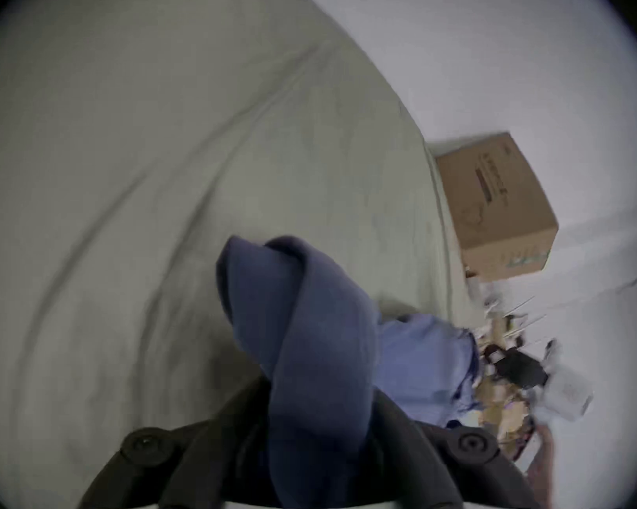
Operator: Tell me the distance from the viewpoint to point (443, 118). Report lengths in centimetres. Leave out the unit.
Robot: 87
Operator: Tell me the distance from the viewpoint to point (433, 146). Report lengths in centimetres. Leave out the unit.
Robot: 105
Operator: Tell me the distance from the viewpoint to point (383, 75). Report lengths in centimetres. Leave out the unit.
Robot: 73
